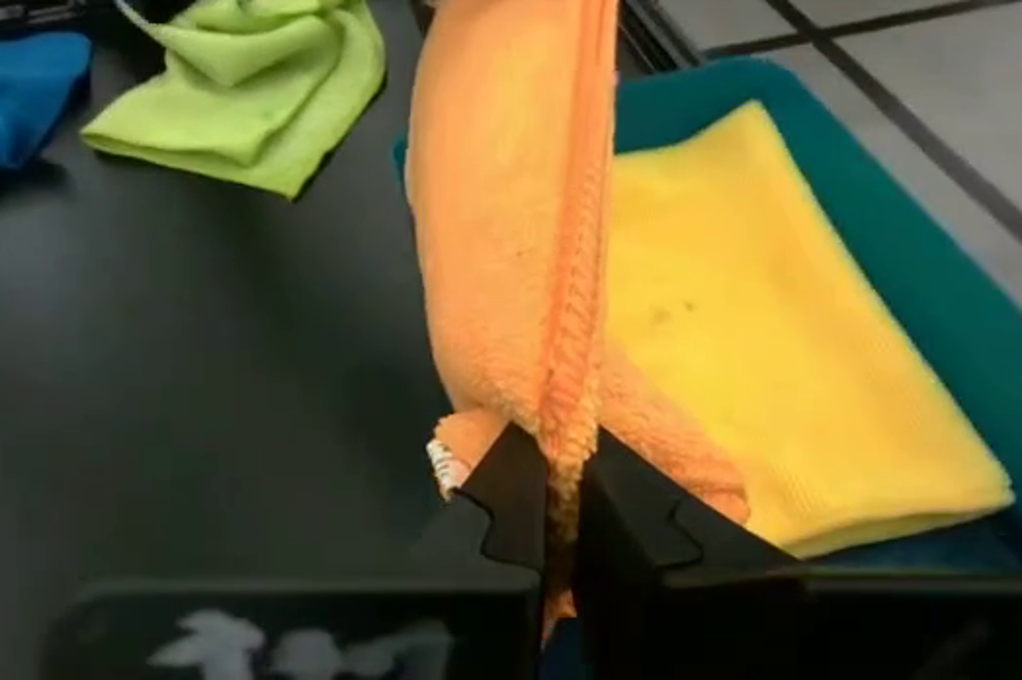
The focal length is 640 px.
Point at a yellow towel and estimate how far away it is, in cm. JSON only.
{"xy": [751, 321], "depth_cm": 26.3}
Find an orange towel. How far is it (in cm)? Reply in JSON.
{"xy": [505, 301], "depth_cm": 11.5}
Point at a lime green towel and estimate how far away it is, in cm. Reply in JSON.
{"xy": [256, 100], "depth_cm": 40.2}
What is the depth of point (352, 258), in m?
0.33
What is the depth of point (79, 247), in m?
0.35
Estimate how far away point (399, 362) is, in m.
0.29
